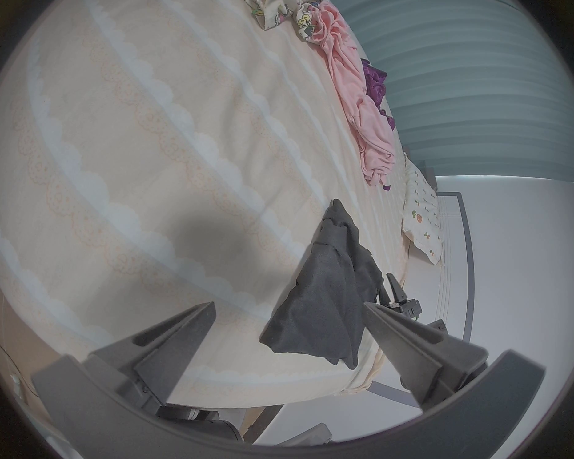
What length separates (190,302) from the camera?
0.326 ft

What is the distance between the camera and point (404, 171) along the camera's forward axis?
0.854 m

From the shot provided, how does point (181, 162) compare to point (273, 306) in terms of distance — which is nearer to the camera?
point (181, 162)

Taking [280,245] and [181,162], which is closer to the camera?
[181,162]

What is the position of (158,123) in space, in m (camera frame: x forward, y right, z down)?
(0.079, -0.089, -0.074)

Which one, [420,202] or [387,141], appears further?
[420,202]

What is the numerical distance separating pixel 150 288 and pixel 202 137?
0.114 meters

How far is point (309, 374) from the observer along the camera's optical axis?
20.9 centimetres

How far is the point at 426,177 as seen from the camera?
1.133 metres

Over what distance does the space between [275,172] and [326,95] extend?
0.653 ft

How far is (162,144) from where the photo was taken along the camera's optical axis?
0.273ft

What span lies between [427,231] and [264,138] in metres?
0.972

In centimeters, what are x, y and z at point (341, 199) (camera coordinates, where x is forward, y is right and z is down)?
(24.7, 8.8, -4.9)

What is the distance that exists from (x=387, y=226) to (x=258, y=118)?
1.715 feet

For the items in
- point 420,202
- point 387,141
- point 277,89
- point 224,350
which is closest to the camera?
point 224,350

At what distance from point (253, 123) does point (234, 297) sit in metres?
0.158

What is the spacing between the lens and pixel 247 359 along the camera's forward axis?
13.1 centimetres

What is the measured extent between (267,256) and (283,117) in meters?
0.151

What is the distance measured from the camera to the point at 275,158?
152 millimetres

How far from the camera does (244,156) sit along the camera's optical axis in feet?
0.423

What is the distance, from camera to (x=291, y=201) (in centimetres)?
17.1

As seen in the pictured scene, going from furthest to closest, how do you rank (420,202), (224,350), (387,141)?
(420,202)
(387,141)
(224,350)

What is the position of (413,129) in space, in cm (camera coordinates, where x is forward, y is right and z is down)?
(102.4, 111.5, -87.9)
